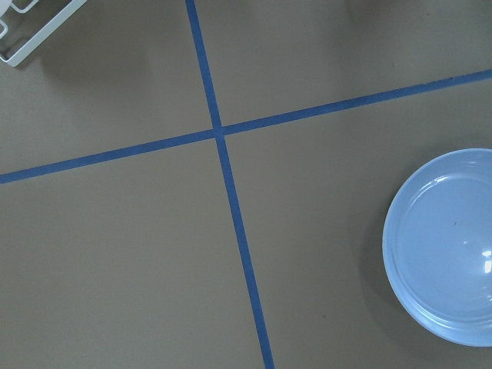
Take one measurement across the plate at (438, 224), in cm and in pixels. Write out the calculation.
True size: about 18.1 cm
Opposite edges: (437, 157), (437, 334)
Size in pixels = 334 - 157 = 177 px
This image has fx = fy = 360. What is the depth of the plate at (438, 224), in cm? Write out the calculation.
Distance = focal length * true size / size in pixels = 360 * 18.1 / 177 = 36.8 cm
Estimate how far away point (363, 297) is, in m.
0.379
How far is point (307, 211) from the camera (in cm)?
38.1
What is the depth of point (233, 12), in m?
0.390
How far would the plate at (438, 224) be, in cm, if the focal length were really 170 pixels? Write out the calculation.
Distance = focal length * true size / size in pixels = 170 * 18.1 / 177 = 17.4 cm
